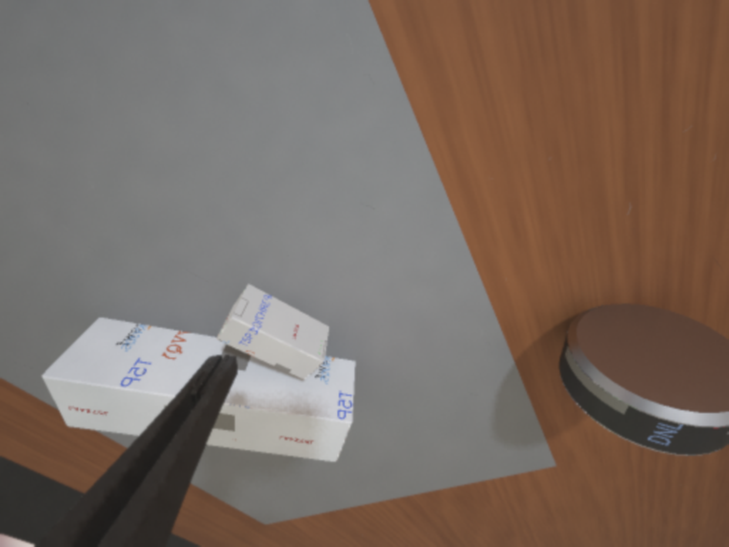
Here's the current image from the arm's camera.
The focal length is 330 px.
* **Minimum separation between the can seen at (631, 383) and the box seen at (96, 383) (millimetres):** 135mm
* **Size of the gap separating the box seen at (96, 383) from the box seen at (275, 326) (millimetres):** 10mm
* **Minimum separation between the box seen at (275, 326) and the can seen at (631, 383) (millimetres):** 147mm
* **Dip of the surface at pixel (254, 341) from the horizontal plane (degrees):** 0 deg
